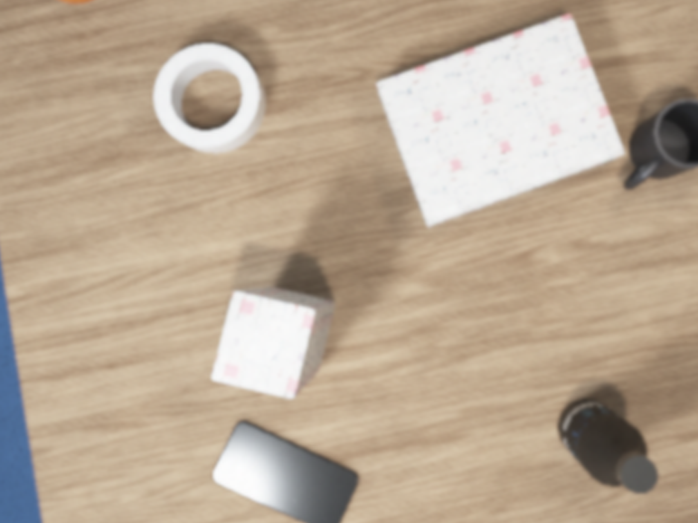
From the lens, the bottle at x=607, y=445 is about 806 mm away.
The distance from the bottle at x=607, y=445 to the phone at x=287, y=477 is 344 mm.
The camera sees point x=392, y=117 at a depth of 932 mm.
